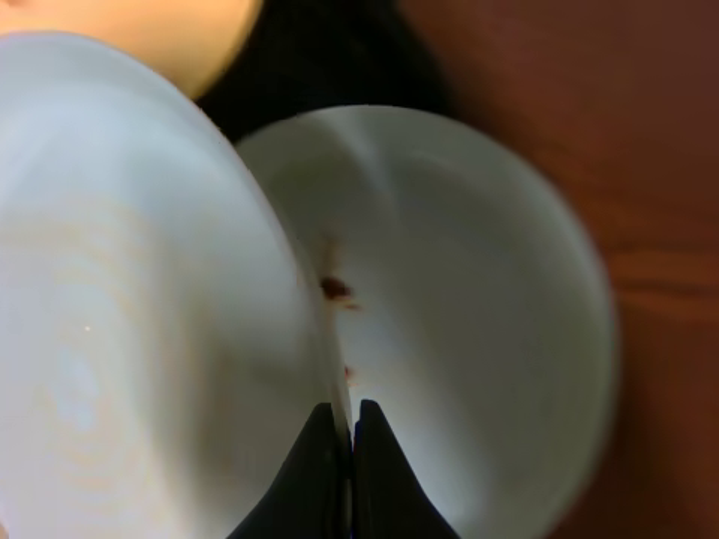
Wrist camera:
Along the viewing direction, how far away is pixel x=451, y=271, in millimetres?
214 millimetres
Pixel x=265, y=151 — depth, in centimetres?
20.3 centimetres
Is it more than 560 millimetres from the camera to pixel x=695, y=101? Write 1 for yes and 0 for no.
0
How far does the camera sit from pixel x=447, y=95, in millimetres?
252 millimetres
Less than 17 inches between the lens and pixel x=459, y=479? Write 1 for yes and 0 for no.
1
